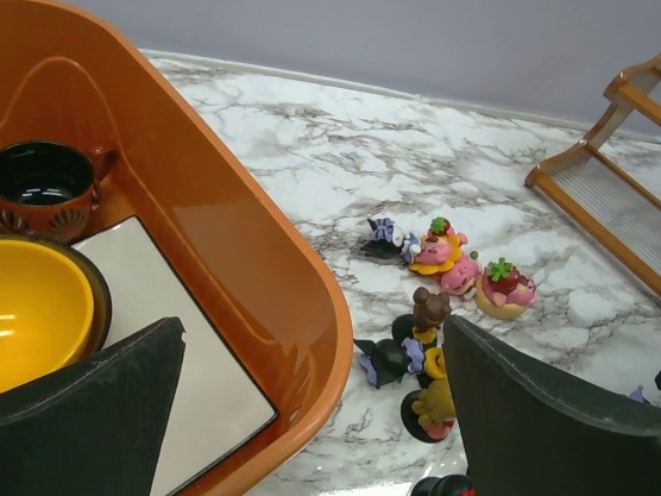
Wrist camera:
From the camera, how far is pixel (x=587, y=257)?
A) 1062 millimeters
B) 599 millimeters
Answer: B
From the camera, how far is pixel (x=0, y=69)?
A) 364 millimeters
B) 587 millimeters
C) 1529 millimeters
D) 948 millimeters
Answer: A
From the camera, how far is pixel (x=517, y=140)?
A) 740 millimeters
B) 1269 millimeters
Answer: A
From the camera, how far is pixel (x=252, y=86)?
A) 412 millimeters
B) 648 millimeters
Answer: B
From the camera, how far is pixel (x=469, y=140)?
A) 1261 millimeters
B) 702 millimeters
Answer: B
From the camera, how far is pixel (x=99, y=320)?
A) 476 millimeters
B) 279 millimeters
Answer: B
